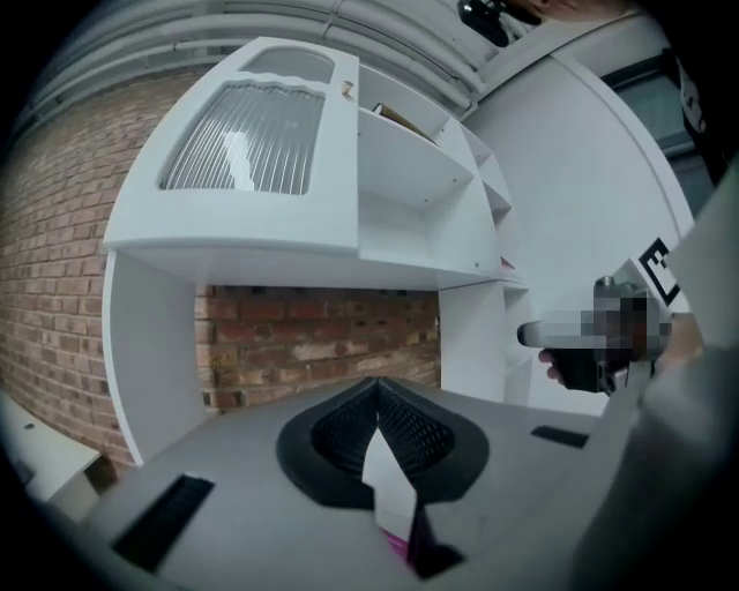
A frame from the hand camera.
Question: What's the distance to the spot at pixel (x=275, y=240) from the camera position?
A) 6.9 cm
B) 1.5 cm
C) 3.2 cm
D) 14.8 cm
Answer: D

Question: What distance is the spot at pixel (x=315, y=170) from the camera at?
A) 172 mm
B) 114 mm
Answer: A

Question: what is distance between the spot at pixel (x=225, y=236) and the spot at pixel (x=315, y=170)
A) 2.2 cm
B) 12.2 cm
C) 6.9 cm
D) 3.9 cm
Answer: B

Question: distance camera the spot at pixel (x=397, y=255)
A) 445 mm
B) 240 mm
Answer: B

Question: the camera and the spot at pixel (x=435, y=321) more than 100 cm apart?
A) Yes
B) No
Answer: B

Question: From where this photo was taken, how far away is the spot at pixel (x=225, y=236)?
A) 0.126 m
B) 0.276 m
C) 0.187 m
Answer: A

